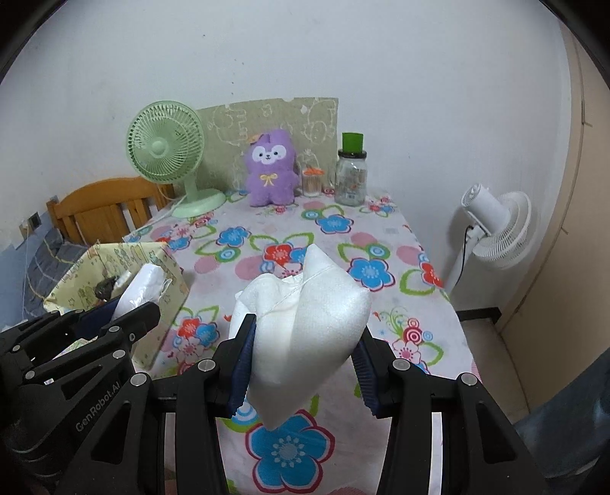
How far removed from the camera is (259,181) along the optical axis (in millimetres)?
564

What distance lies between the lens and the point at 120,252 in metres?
0.297

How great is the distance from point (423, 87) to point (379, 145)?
0.800 feet

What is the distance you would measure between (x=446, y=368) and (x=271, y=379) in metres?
0.244

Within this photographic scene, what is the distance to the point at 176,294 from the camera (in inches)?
12.06

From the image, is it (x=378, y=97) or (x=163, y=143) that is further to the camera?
(x=378, y=97)

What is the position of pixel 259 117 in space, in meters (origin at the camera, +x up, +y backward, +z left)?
(0.413, -0.576, 0.125)

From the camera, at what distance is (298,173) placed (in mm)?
640

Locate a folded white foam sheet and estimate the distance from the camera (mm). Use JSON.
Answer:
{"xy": [305, 326], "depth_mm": 97}

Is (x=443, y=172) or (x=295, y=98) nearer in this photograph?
(x=295, y=98)

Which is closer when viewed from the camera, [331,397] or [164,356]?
[331,397]

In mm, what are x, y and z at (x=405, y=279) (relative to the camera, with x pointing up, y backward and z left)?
(-31, -358, -168)

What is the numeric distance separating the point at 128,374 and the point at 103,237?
3.701 feet

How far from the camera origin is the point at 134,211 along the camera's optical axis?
72.8 centimetres

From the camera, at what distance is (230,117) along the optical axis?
574 millimetres

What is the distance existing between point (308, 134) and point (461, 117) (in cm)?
49.8

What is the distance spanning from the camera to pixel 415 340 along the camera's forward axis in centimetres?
26.6

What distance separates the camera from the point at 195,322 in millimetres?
298
